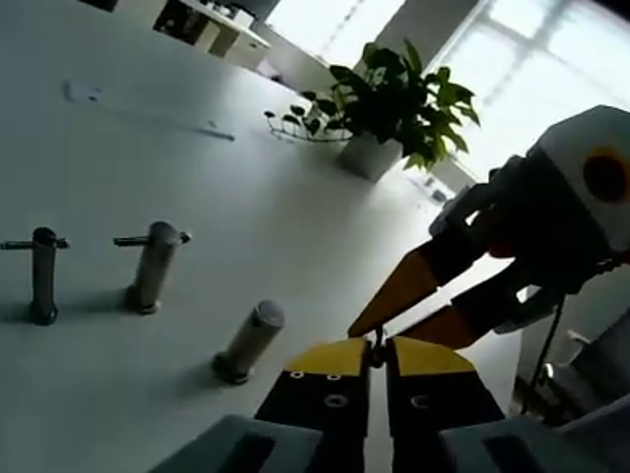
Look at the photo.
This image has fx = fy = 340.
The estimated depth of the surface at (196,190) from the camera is 0.359 m.
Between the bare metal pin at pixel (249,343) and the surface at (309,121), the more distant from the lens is the surface at (309,121).
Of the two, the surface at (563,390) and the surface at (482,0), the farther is the surface at (482,0).
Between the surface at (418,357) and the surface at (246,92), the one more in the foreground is the surface at (418,357).
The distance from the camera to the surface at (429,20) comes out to 2.348 m.
